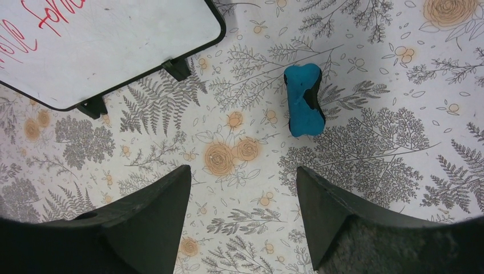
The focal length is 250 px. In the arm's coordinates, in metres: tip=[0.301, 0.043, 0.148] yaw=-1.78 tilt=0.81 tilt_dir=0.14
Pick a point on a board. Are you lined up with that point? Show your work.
Board: at (81, 45)
Spot straight below the gripper: (287, 139)
Gap right in the image ≈ -0.212 m
Gap up in the image ≈ 0.104 m
Image right, in the arm's axes = (cos(yaw), sin(yaw)) = (cos(-1.78), sin(-1.78)) = (-0.208, -0.978)
Image up, in the arm's axes = (-sin(yaw), cos(yaw)) = (0.978, -0.208)
Move = gap right × image right + gap up × image up = -0.212 × (-0.208, -0.978) + 0.104 × (0.978, -0.208) = (0.146, 0.186) m
Target = tip + move = (0.301, 0.043) + (0.146, 0.186) = (0.447, 0.229) m
Length of the move = √(0.146² + 0.186²) = 0.236 m
Lined up (within 0.02 m)? 0.236 ≥ 0.02, so no
